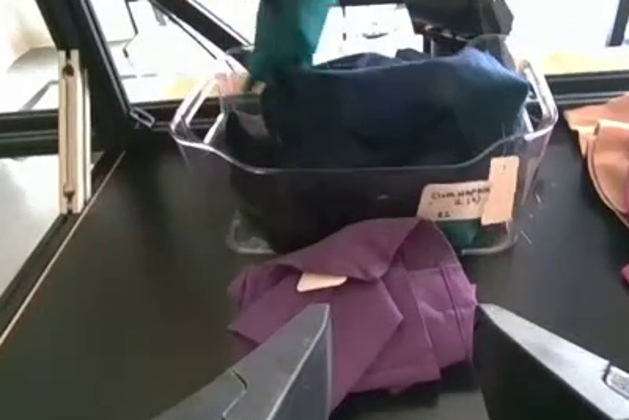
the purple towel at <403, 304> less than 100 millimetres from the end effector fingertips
No.
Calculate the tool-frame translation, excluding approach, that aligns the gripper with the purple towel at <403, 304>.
Right by 14 millimetres and down by 89 millimetres.
